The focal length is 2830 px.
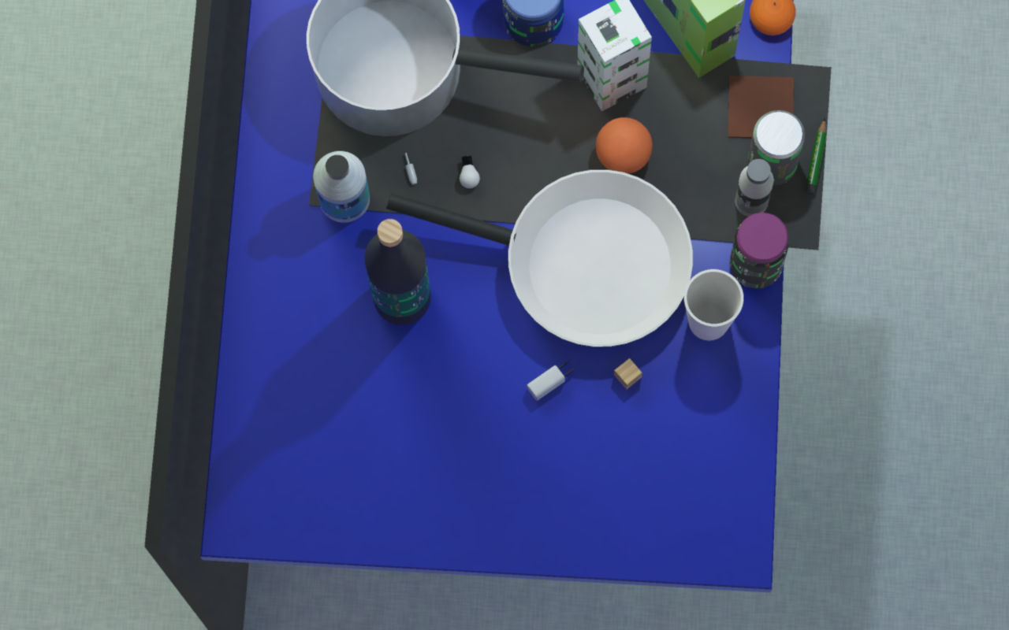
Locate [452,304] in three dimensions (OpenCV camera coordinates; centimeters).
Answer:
(-6.8, -1.4, 371.4)

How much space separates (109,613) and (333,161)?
116.0 cm

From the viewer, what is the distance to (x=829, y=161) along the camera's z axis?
4652mm

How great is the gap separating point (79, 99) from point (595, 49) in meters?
1.368

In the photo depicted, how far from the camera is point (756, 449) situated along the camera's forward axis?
3.658m

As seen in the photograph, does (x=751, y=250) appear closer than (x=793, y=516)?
Yes

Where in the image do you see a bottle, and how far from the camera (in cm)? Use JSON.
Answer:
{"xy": [341, 187], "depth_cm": 363.7}

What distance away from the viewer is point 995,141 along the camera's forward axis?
4657 mm

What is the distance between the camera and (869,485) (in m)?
4.510

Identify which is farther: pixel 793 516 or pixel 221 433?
pixel 793 516

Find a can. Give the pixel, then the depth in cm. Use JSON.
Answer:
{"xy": [778, 143], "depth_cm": 363.5}

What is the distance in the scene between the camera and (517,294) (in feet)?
12.033

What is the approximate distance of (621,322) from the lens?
145.59 inches

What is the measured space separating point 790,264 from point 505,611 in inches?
28.91

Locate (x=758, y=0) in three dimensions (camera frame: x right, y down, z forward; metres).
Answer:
(0.339, -0.419, 3.767)

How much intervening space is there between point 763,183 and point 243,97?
713 mm

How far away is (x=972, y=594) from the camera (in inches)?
175.66

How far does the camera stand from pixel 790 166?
3.680 m
